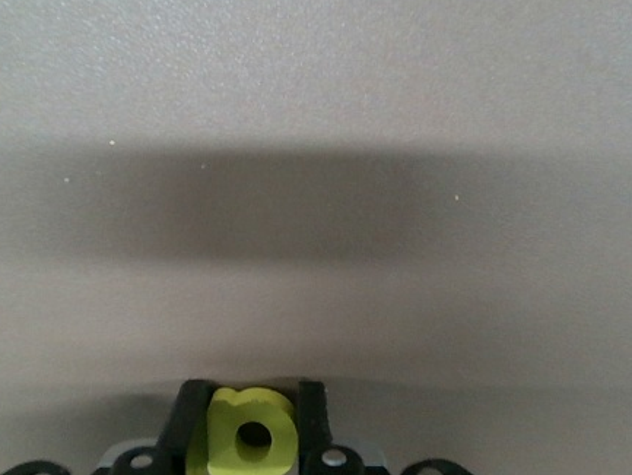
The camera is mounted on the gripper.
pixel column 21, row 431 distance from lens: 15.3 centimetres
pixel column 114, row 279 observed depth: 14.6 centimetres
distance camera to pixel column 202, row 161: 14.1 centimetres
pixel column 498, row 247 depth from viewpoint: 15.8 centimetres
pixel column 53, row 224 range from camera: 14.0 centimetres
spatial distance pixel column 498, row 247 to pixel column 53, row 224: 11.8 centimetres
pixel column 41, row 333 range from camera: 14.7 centimetres
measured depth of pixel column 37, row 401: 15.1 centimetres
